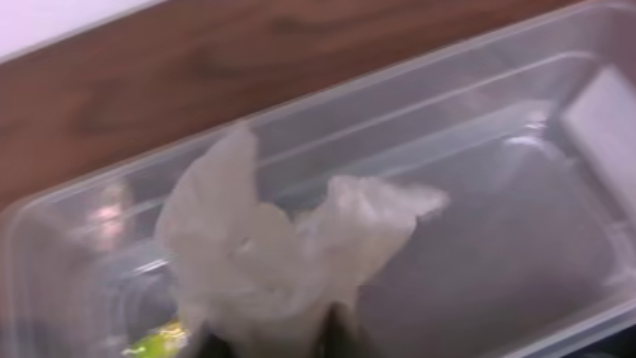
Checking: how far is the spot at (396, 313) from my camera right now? ~27.7 centimetres
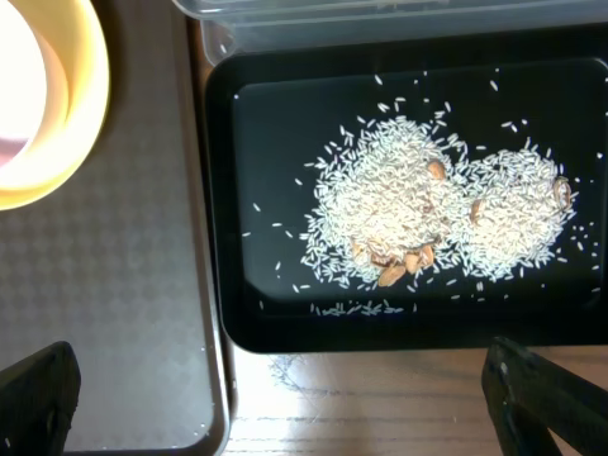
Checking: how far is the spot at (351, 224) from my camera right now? ~28.9 centimetres
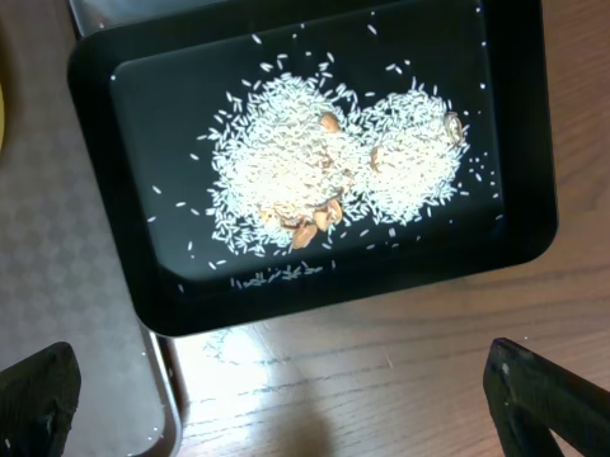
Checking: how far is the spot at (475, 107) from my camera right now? ~28.9 centimetres
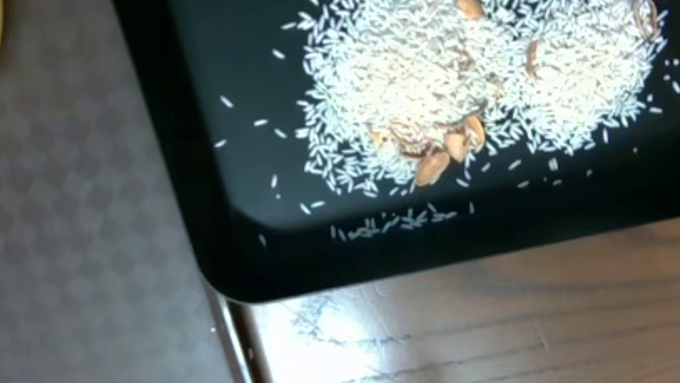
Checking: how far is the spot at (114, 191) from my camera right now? ~28.6 centimetres
